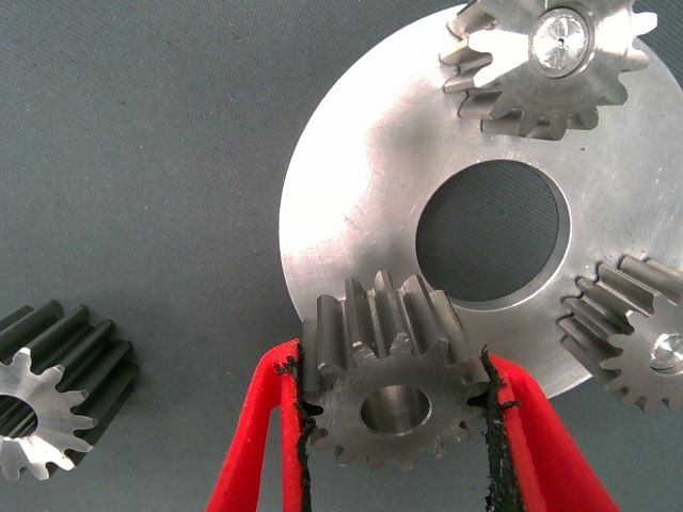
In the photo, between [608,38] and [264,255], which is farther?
[264,255]

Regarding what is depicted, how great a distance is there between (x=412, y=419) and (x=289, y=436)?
0.098ft

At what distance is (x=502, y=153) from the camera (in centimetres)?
13.0

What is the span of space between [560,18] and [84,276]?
0.525 ft

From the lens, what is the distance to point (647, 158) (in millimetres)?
131

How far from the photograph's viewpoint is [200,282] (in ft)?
0.478

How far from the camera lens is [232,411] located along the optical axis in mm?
164

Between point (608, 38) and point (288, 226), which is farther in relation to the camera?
point (288, 226)

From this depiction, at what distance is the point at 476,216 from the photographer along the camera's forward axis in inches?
5.59

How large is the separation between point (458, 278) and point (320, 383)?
0.267 ft

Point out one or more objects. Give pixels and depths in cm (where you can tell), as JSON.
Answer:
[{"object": "silvery gear", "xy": [392, 385]}, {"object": "round metal plate", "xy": [352, 212], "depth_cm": 13.3}]

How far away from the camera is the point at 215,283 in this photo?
0.146 meters

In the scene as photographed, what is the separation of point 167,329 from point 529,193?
0.137 m

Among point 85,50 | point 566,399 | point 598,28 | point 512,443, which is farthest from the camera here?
point 566,399

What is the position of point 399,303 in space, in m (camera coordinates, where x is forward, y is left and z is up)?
(0.093, -0.011, -0.009)

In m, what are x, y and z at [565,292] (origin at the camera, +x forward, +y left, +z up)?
(0.145, -0.076, -0.011)

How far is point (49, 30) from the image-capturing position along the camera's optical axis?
0.391 ft

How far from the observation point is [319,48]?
123 millimetres
